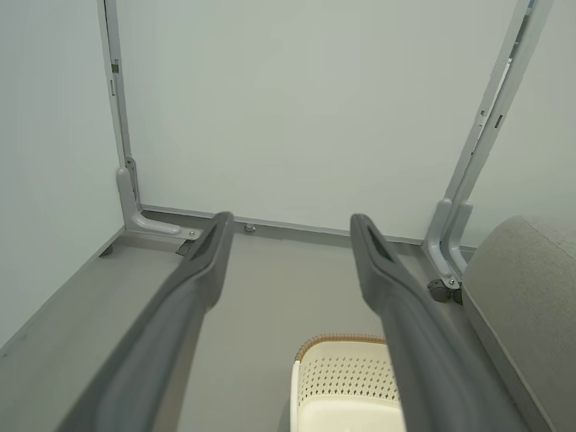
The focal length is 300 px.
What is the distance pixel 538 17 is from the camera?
65.9 centimetres

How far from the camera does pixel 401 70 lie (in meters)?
0.727

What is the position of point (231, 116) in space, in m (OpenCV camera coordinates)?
(-0.152, -0.273, 0.789)

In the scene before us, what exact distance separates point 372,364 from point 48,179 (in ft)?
2.270

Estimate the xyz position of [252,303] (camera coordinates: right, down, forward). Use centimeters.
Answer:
(-9.1, 22.4, 75.3)

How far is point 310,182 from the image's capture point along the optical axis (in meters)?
0.880

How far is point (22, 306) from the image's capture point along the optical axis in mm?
512

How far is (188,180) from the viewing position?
0.887m

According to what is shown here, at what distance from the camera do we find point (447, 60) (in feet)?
2.342

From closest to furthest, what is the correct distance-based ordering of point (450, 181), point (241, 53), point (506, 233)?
point (506, 233), point (241, 53), point (450, 181)

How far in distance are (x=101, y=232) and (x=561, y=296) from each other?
3.128 ft

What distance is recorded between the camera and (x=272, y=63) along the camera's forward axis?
72.3 cm

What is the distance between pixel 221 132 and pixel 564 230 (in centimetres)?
80.9

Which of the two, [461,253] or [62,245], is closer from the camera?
[62,245]

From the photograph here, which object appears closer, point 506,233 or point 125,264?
point 506,233

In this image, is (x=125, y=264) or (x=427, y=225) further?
(x=427, y=225)

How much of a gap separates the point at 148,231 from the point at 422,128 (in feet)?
2.670

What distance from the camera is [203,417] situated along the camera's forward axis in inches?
20.43

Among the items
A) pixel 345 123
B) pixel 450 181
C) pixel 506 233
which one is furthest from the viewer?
pixel 450 181

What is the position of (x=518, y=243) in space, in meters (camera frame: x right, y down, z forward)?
(0.474, 0.056, 0.603)

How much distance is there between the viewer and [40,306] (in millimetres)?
554

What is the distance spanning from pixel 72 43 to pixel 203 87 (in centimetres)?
29.9

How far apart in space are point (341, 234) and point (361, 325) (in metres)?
0.314
